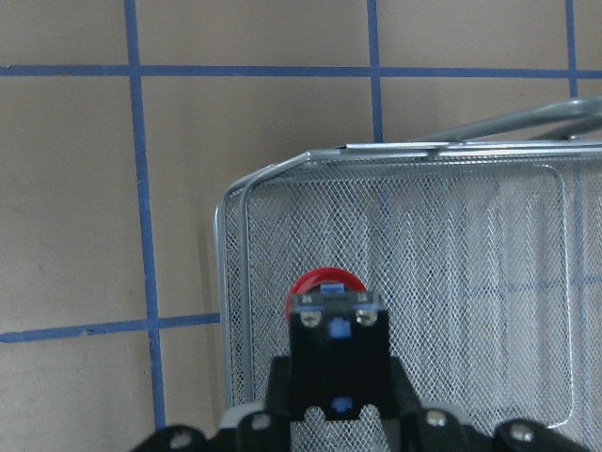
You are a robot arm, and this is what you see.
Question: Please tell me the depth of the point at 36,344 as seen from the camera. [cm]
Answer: 39.9

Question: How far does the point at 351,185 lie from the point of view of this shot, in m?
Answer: 0.425

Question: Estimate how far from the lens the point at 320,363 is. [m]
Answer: 0.133

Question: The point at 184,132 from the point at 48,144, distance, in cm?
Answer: 12.1

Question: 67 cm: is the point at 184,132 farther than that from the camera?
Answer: no

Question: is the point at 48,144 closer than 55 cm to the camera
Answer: yes

